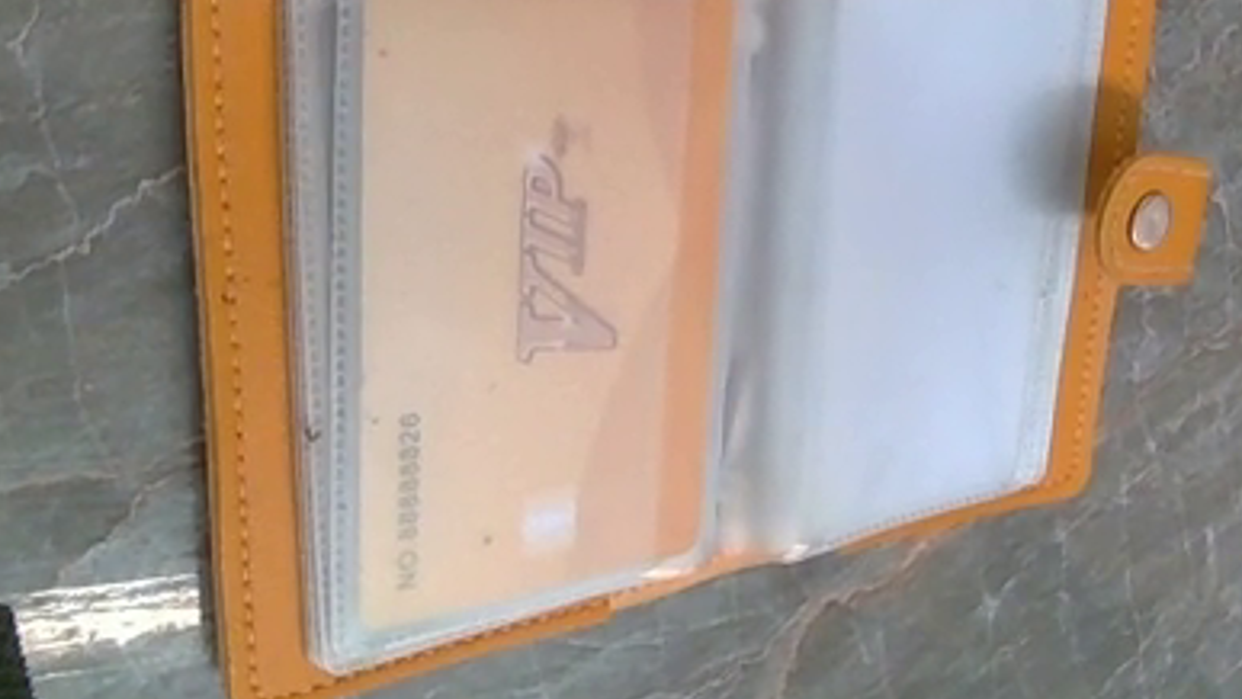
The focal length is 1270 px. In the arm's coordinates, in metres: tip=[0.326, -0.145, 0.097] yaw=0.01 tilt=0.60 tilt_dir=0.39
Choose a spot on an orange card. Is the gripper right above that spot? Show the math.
Orange card: pixel (547, 113)
Where the gripper would land: (320, 360)
Offset right in the picture ≈ 0.032 m
Offset up in the picture ≈ 0.029 m
Picture right, in the arm's axes = (cos(yaw), sin(yaw)) = (cos(0.01), sin(0.01)) = (1.000, 0.010)
Picture up, in the arm's axes = (-sin(yaw), cos(yaw)) = (-0.010, 1.000)
Move = offset right × picture right + offset up × picture up = 0.032 × (1.000, 0.010) + 0.029 × (-0.010, 1.000) = (0.032, 0.029) m
New position = tip + move = (0.326, -0.145) + (0.032, 0.029) = (0.358, -0.116) m
Distance to move = √(0.032² + 0.029²) = 0.043 m
Lined up (within 0.02 m)? 0.043 ≥ 0.02, so no
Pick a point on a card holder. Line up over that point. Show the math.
Card holder: pixel (701, 245)
Where the gripper would land: (320, 360)
Offset right in the picture ≈ 0.056 m
Offset up in the picture ≈ 0.006 m
Picture right, in the arm's axes = (cos(yaw), sin(yaw)) = (cos(0.01), sin(0.01)) = (1.000, 0.010)
Picture up, in the arm's axes = (-sin(yaw), cos(yaw)) = (-0.010, 1.000)
Move = offset right × picture right + offset up × picture up = 0.056 × (1.000, 0.010) + 0.006 × (-0.010, 1.000) = (0.056, 0.007) m
New position = tip + move = (0.326, -0.145) + (0.056, 0.007) = (0.382, -0.138) m
Distance to move = √(0.056² + 0.007²) = 0.056 m
Lined up before the move (within 0.02 m)? 0.056 ≥ 0.02, so no
